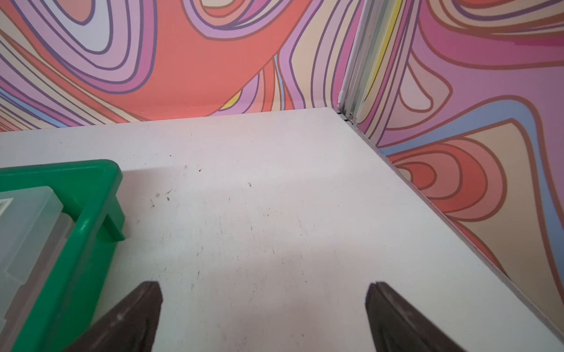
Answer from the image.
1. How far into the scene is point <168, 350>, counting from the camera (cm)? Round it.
That's 15 cm.
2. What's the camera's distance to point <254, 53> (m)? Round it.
The camera is 0.39 m from point <254, 53>.
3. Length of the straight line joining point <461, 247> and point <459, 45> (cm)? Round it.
~22 cm
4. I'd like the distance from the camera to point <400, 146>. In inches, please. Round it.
It's 14 in away.
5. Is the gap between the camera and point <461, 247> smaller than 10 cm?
no
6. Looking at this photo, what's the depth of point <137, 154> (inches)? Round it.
Point <137, 154> sits about 12 in away.
